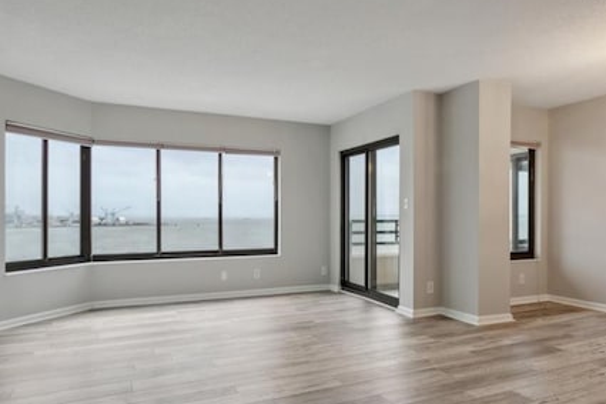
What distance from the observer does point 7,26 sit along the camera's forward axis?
11.2 feet

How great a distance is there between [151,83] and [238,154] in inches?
72.1

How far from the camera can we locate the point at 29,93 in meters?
4.91

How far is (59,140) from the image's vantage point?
5.31 m

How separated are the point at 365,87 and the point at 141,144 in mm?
3022

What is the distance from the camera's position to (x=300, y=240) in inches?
265

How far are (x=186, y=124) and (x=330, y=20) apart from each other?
11.4 feet

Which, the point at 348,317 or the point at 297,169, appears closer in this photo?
the point at 348,317

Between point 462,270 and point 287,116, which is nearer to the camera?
point 462,270

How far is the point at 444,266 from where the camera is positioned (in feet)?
16.8

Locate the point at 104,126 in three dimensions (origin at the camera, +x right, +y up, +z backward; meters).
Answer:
(-2.52, 0.96, -5.74)

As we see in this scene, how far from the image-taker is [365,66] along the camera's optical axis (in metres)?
4.20

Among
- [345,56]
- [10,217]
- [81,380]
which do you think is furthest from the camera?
[10,217]

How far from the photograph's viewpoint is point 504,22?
3.22 metres

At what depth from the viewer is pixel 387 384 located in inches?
117

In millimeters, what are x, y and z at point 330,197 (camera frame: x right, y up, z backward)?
(434, 63, -6900)

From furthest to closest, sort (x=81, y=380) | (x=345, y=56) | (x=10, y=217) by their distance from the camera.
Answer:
(x=10, y=217) > (x=345, y=56) > (x=81, y=380)

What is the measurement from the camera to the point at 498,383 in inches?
117

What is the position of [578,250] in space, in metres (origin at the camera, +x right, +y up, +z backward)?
(3.61, -0.64, -5.59)

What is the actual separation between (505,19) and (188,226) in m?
4.69

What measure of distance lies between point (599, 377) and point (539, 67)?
9.37 feet

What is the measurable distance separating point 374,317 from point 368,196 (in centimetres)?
178

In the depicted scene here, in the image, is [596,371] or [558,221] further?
[558,221]
